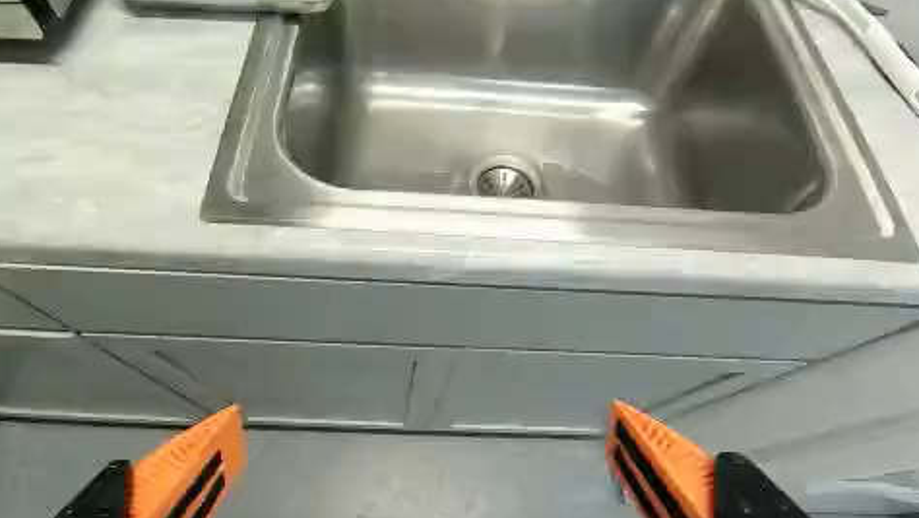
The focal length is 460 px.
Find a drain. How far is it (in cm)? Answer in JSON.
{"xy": [505, 181], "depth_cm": 68.7}
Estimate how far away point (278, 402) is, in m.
0.857
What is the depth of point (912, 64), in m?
0.480
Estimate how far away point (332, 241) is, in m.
0.377
